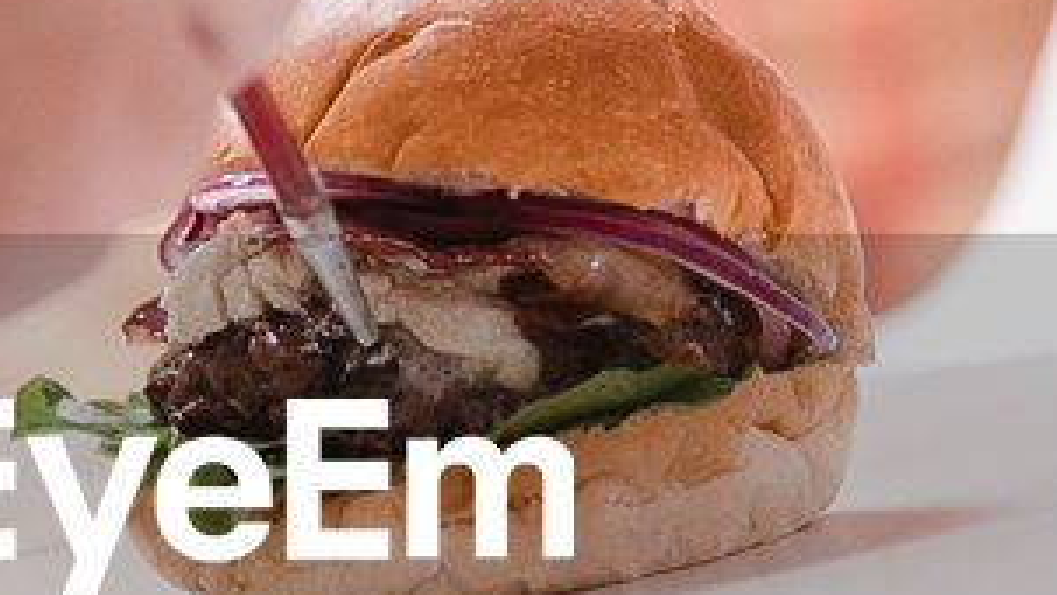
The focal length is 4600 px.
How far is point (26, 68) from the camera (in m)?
0.455
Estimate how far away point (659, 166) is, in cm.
59.7
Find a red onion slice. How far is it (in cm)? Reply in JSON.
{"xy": [516, 229], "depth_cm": 60.0}
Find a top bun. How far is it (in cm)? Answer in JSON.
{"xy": [565, 99], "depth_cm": 60.0}
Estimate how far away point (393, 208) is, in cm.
60.1
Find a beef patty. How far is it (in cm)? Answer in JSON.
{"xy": [425, 372], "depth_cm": 59.6}
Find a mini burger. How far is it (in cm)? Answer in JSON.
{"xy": [516, 285], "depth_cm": 60.6}
